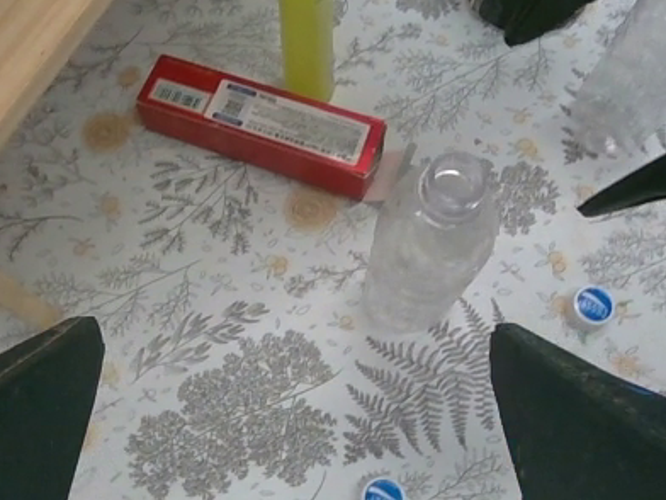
| farther object (the point at (51, 56) | the point at (225, 16)) | the point at (225, 16) |
| farther object (the point at (624, 397) | the point at (50, 121)) | the point at (50, 121) |
| farther object (the point at (19, 492) | the point at (634, 325)) | the point at (634, 325) |
| the point at (311, 364) camera range | 47.4 cm |
| Distance (the point at (19, 492), the point at (51, 56)) | 26.1 cm |
